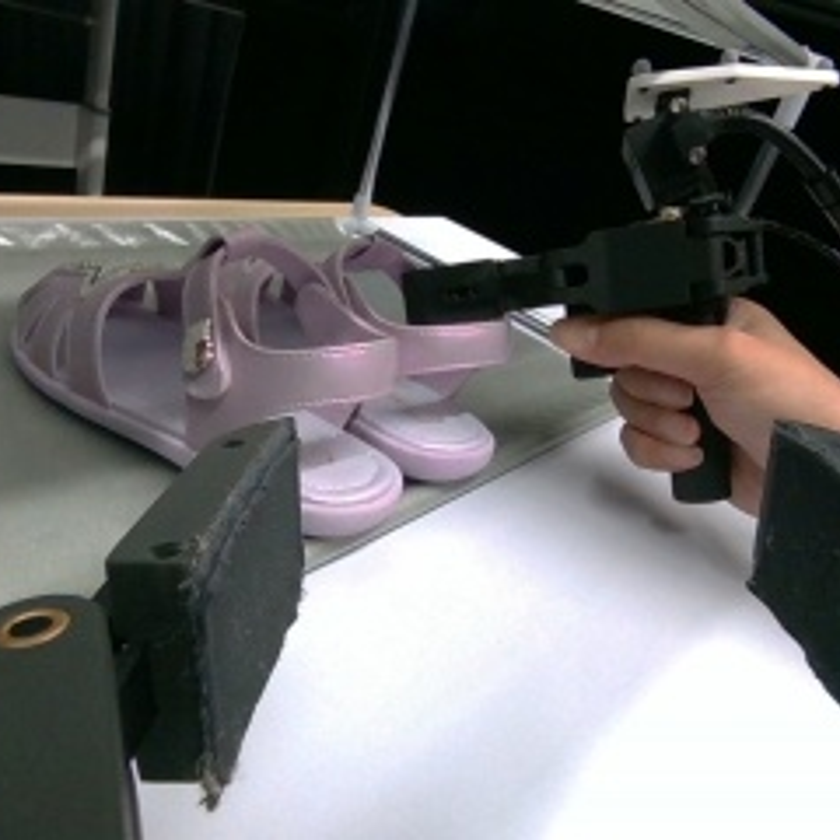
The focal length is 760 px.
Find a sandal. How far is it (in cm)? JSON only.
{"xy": [194, 351], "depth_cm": 22.7}
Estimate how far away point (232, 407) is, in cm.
22.6
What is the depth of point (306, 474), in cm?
24.0
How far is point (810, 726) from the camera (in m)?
0.246
